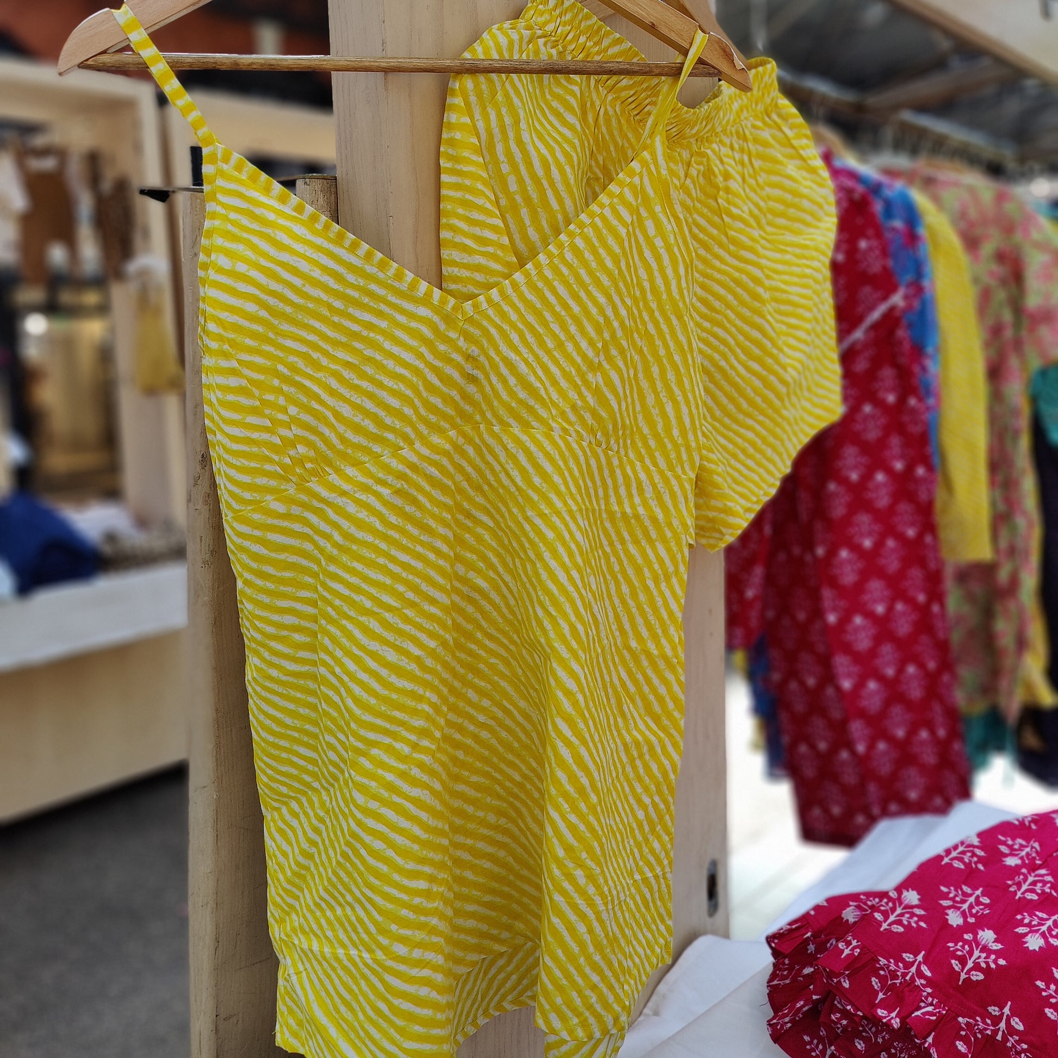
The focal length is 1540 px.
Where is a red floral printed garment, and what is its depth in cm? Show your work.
Position in the image: (860, 576)
Edge pixels: (850, 174), (855, 840)
Apparent span = sqrt((855 - 850)^2 + (840 - 174)^2) = 666 px
Actual span: about 95.8 cm
Depth = focal length * actual span / apparent span = 1540 * 95.8 / 666 = 221.5 cm
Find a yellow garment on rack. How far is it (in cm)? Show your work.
Position in the image: (959, 398)
Edge pixels: (928, 198), (969, 560)
Apparent span = sqrt((969 - 928)^2 + (560 - 198)^2) = 364 px
Actual span: about 53.3 cm
Depth = focal length * actual span / apparent span = 1540 * 53.3 / 364 = 225.5 cm
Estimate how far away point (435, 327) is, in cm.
136.6
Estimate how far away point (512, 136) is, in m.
1.423
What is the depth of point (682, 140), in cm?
157.4
